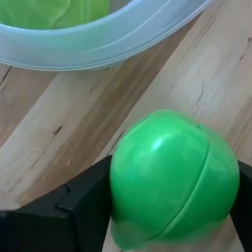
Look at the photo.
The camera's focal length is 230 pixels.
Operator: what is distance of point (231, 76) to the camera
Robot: Approximately 11.7 cm.
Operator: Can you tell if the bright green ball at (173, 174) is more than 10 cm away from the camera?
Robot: No.
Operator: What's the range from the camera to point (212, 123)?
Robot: Approximately 11.4 cm.
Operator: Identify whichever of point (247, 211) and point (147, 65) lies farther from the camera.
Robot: Point (147, 65).
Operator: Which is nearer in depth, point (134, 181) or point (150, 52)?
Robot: Point (134, 181).
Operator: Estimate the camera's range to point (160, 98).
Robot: Approximately 11.9 cm.
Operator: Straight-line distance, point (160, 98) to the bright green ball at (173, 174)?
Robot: Approximately 5.7 cm.
